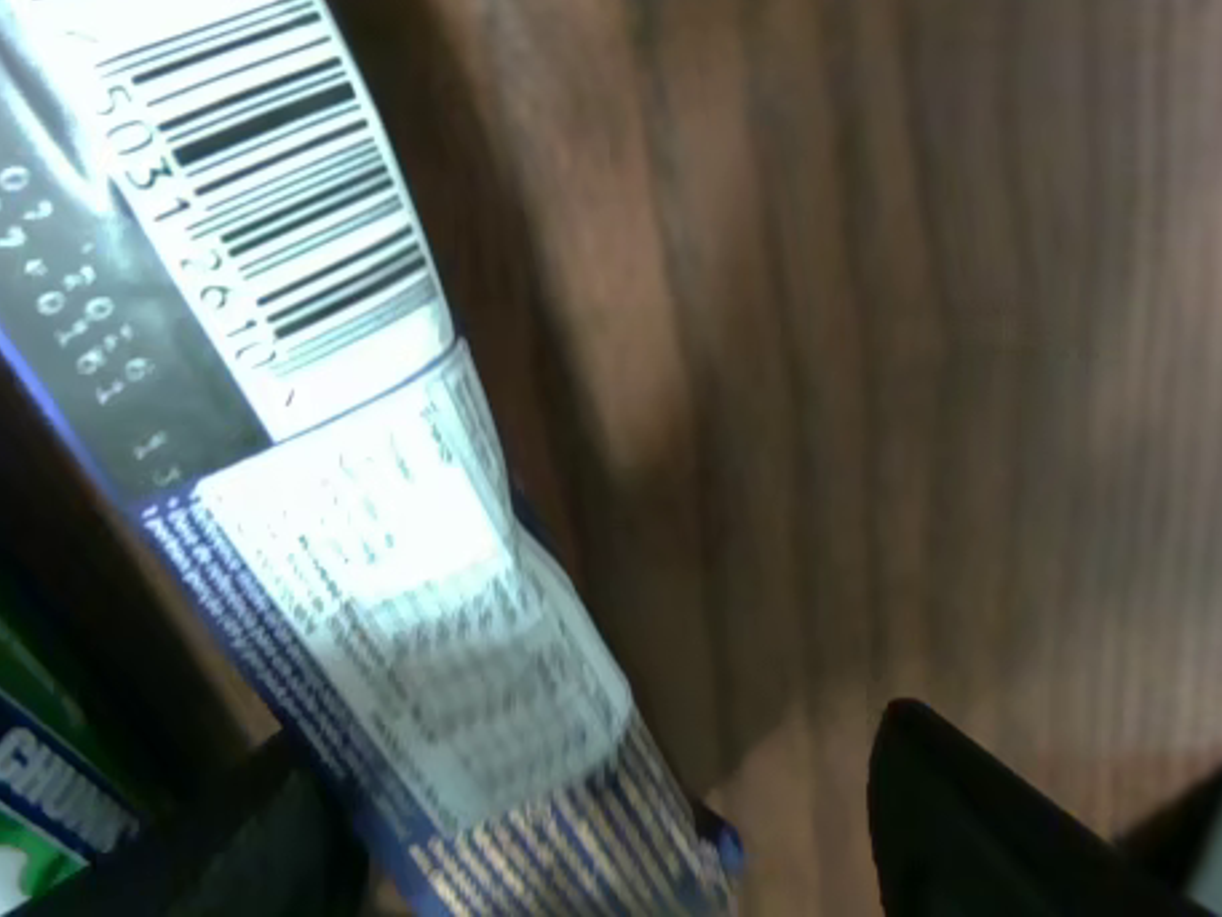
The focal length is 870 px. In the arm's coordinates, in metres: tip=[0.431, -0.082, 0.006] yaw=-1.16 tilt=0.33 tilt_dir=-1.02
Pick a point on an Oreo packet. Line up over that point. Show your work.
Oreo packet: at (102, 105)
Going straight down, the gripper lands at: (608, 745)
Error right in the picture ~ -0.036 m
Error up in the picture ~ 0.066 m
Picture right, in the arm's axes = (cos(yaw), sin(yaw)) = (cos(-1.16), sin(-1.16)) = (0.399, -0.917)
Picture up, in the arm's axes = (-sin(yaw), cos(yaw)) = (0.917, 0.399)
Move = error right * picture right + error up * picture up = -0.036 * (0.399, -0.917) + 0.066 * (0.917, 0.399) = (0.046, 0.059) m
Goal = tip + move = (0.431, -0.082) + (0.046, 0.059) = (0.477, -0.023) m
Length of the move = sqrt(0.046**2 + 0.059**2) = 0.075 m
Lined up before the move (within 0.02 m)? 0.075 >= 0.02, so no
